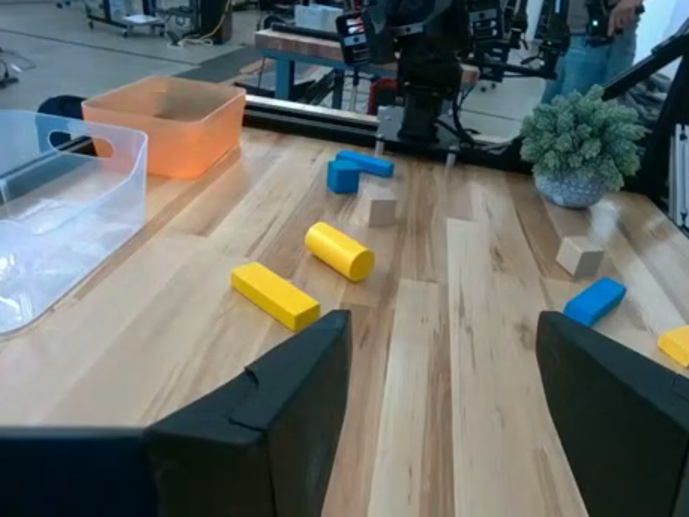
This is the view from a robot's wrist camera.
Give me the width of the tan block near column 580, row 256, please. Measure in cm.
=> Around 4.1cm.
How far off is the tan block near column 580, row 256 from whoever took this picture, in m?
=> Around 0.478m.
